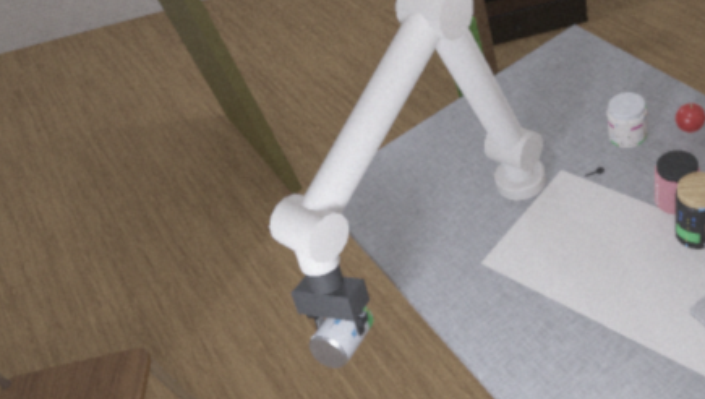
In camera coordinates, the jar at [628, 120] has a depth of 1.49 metres.
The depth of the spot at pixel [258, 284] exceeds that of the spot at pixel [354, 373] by 0.39 metres.
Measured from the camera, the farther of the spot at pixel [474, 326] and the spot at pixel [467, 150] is the spot at pixel [467, 150].
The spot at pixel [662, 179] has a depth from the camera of 1.34 metres.
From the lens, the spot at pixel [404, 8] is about 1.18 metres away.
